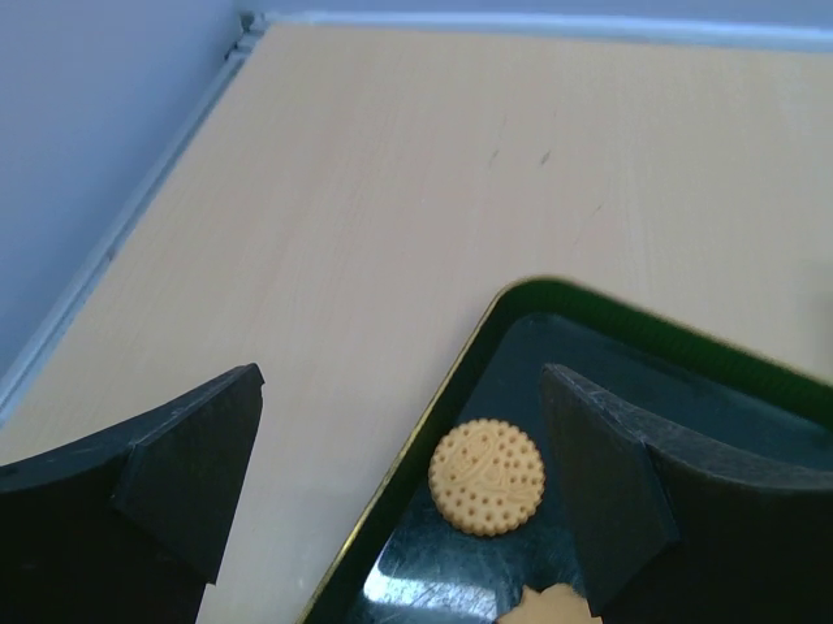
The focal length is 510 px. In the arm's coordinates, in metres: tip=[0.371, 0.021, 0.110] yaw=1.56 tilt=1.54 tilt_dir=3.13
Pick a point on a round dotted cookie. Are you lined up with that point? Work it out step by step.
Round dotted cookie: pixel (487, 467)
Where the gripper would land, going straight down: (416, 477)
Gap right in the picture ~ 0.030 m
Gap up in the picture ~ 0.002 m
Picture right, in the arm's axes = (cos(yaw), sin(yaw)) = (cos(1.56), sin(1.56)) = (0.011, 1.000)
Picture up, in the arm's axes = (-sin(yaw), cos(yaw)) = (-1.000, 0.011)
Move = gap right * picture right + gap up * picture up = 0.030 * (0.011, 1.000) + 0.002 * (-1.000, 0.011) = (-0.002, 0.030) m
New position = tip + move = (0.371, 0.021) + (-0.002, 0.030) = (0.369, 0.051) m
Length of the move = sqrt((-0.002)**2 + 0.030**2) = 0.030 m
Lined up (within 0.02 m)? 0.030 >= 0.02, so no
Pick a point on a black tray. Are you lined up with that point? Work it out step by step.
Black tray: pixel (404, 568)
Where the gripper would land, going straight down: (416, 477)
Gap right in the picture ~ -0.005 m
Gap up in the picture ~ -0.034 m
Picture right, in the arm's axes = (cos(yaw), sin(yaw)) = (cos(1.56), sin(1.56)) = (0.011, 1.000)
Picture up, in the arm's axes = (-sin(yaw), cos(yaw)) = (-1.000, 0.011)
Move = gap right * picture right + gap up * picture up = -0.005 * (0.011, 1.000) + (-0.034) * (-1.000, 0.011) = (0.034, -0.005) m
New position = tip + move = (0.371, 0.021) + (0.034, -0.005) = (0.405, 0.016) m
Length of the move = sqrt(0.034**2 + (-0.005)**2) = 0.034 m
Lined up (within 0.02 m)? 0.034 >= 0.02, so no
